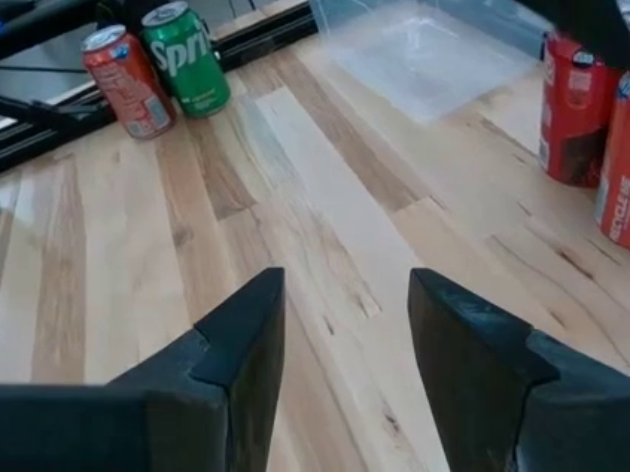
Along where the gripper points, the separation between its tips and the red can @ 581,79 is 20.8 cm.
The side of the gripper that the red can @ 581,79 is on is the right.
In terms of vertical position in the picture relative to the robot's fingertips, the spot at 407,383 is further down.
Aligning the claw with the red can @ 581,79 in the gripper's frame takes 16.1 cm to the right and 2.7 cm up.
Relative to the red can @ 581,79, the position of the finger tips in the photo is lower.
